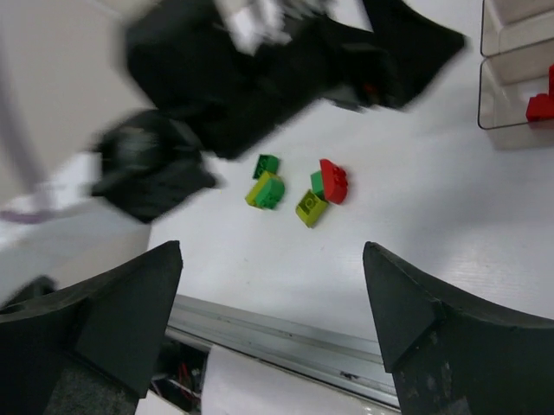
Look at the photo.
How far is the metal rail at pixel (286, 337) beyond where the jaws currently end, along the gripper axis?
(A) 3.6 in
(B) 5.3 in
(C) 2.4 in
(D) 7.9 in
(A)

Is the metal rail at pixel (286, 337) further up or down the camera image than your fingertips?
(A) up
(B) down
(B)

